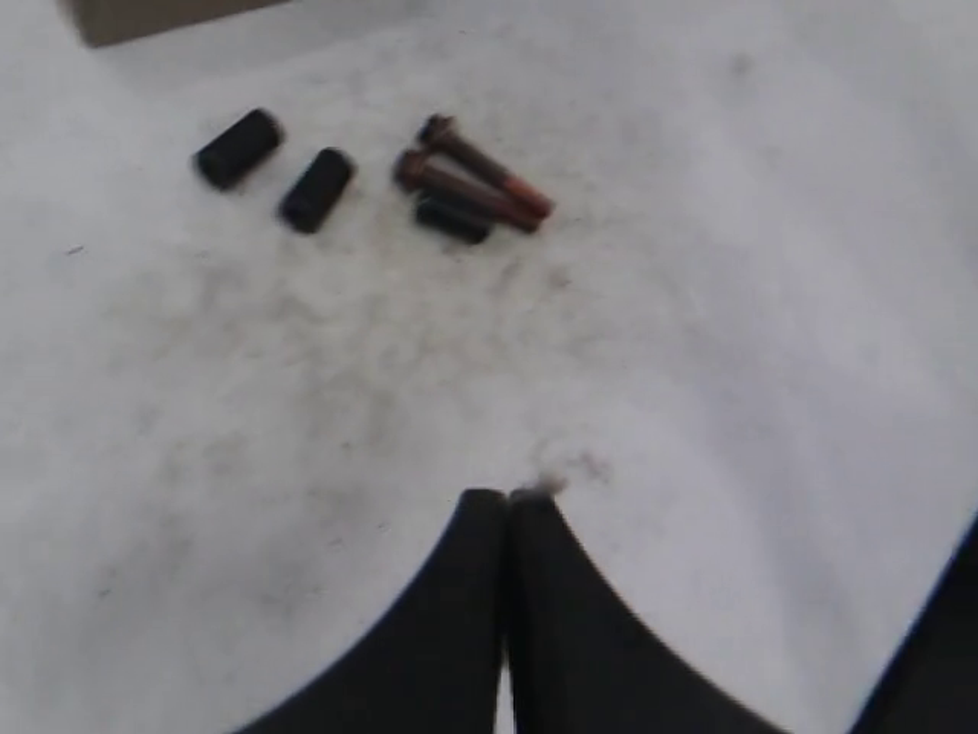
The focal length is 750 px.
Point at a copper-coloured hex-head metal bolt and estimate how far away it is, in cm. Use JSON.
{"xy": [439, 133], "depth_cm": 35.3}
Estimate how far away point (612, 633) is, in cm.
7.7
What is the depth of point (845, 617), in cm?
34.9
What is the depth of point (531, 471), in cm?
31.5
